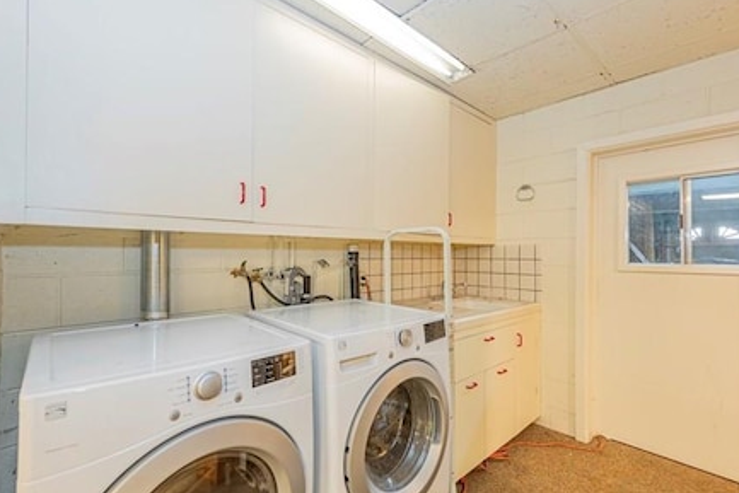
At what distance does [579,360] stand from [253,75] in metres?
2.48

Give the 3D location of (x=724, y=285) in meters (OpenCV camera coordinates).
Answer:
(1.91, 0.21, 2.02)

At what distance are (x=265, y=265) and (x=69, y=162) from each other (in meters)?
0.93

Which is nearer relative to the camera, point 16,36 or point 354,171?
point 16,36

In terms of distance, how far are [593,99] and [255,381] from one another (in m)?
2.59

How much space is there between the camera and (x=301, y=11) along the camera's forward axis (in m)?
1.59

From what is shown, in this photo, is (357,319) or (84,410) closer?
(84,410)

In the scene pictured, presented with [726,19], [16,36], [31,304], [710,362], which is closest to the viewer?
[16,36]

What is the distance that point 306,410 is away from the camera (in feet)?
3.54

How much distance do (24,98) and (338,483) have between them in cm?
148

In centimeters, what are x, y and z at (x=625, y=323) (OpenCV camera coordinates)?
(160, 48, 233)

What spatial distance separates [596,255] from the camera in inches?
95.5

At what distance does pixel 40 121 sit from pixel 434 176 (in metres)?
1.85

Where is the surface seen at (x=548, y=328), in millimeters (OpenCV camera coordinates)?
(1229, 570, 2544)

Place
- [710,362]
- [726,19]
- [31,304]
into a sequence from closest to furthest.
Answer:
[31,304], [726,19], [710,362]

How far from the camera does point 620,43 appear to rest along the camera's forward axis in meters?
1.86

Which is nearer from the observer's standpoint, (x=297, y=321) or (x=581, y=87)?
(x=297, y=321)

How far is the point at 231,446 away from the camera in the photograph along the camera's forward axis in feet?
2.97

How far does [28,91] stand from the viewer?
991 millimetres

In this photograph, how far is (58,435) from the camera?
2.26 ft

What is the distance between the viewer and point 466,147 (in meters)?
2.53

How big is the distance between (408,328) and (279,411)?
59cm

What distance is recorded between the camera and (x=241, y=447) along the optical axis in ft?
3.05
